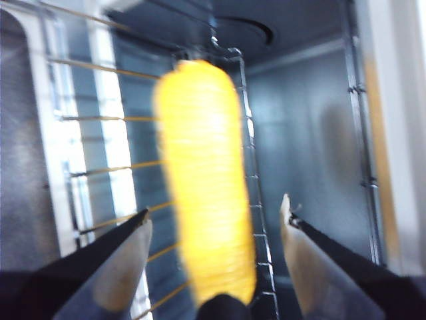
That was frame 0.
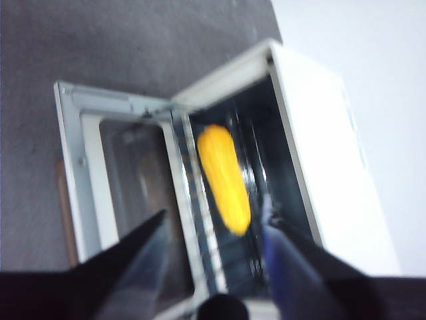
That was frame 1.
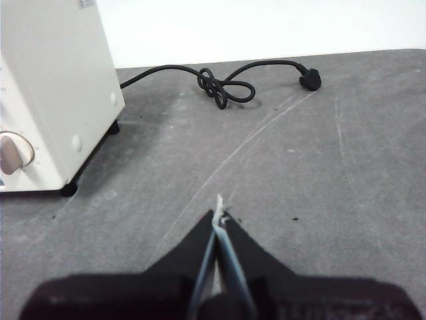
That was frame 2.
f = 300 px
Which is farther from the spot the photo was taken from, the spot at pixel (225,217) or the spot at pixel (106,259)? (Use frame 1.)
Farther: the spot at pixel (225,217)
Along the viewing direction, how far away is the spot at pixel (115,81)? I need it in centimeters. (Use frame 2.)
Somewhere near 44cm.
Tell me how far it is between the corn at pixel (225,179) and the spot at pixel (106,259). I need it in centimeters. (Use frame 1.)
Estimated: 27cm.
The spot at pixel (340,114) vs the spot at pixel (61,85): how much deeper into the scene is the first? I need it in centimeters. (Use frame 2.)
Roughly 15cm.
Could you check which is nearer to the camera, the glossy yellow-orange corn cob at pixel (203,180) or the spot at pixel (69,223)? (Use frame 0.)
I'd say the glossy yellow-orange corn cob at pixel (203,180).
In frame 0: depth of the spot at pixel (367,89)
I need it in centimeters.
I'd say 11cm.
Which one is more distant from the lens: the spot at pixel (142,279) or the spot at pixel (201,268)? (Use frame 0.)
Looks like the spot at pixel (142,279).
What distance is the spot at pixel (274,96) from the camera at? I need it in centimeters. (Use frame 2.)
About 52cm from the camera.
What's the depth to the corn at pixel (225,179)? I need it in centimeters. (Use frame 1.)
Approximately 36cm.
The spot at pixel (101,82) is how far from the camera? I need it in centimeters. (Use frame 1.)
39cm.
